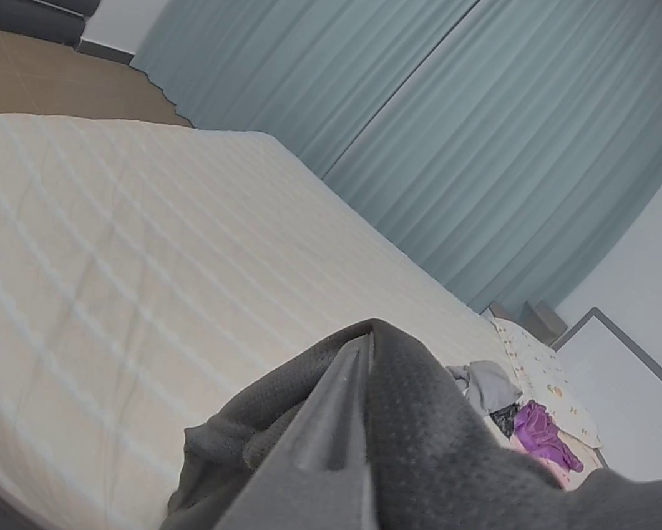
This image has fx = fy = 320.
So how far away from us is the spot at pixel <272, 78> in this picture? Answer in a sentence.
That's 167 cm.
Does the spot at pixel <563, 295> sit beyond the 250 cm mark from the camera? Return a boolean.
false
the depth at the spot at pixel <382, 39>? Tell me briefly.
146 cm.
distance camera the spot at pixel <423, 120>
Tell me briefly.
Approximately 158 cm.
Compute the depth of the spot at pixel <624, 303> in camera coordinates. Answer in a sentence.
I'd say 133 cm.
